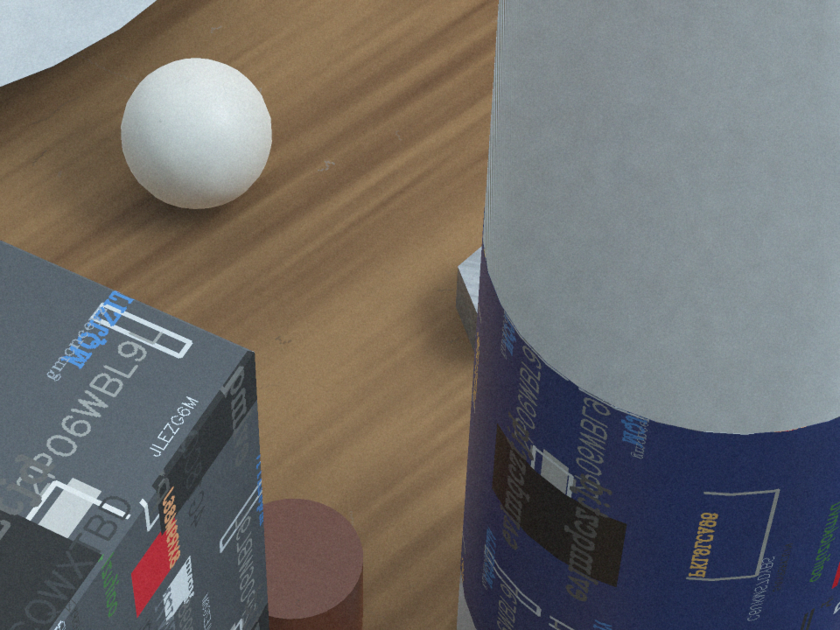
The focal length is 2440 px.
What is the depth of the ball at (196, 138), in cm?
63.9
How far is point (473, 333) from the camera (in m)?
0.624
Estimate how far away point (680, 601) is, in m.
0.471
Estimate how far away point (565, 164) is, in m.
0.392
